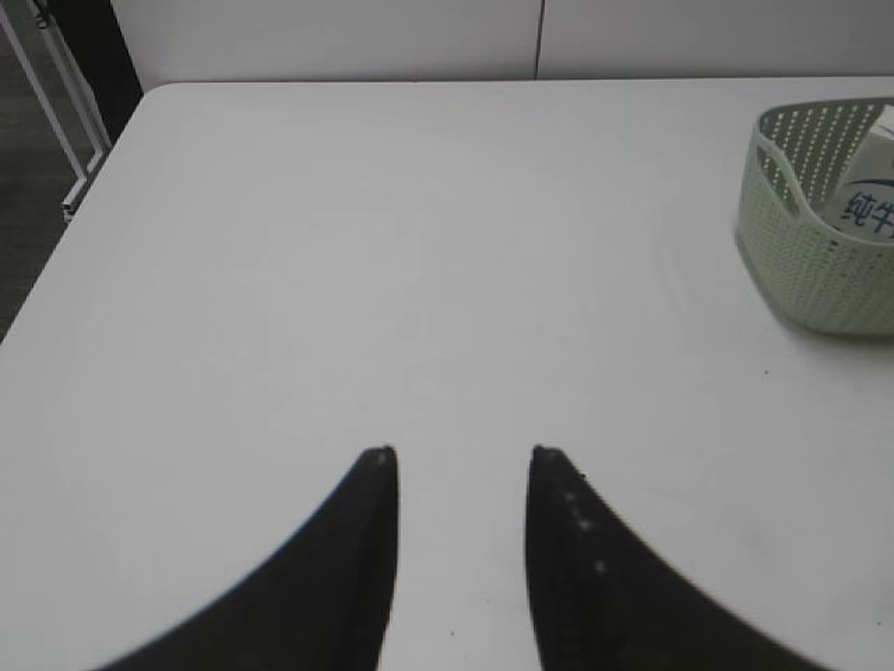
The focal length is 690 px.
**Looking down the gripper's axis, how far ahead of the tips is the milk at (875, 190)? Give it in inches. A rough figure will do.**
approx. 13 in

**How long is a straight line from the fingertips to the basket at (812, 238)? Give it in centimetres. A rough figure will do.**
approx. 33 cm

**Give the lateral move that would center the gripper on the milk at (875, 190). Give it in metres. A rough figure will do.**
0.26 m right

